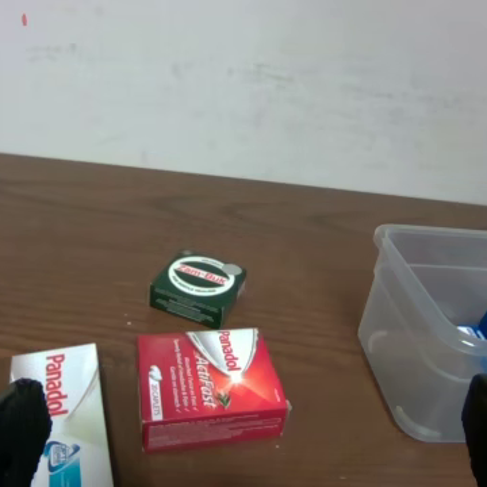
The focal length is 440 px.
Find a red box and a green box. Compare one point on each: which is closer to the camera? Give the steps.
Red box: pixel (213, 401), depth ≈ 26.1 cm
Green box: pixel (195, 290), depth ≈ 35.6 cm
Compare the depths: 26.1 < 35.6
Closer: red box
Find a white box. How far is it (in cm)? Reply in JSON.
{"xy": [75, 459], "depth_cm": 22.1}
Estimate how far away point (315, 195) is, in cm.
61.1
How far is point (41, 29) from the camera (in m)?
0.510
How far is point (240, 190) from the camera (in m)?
0.593
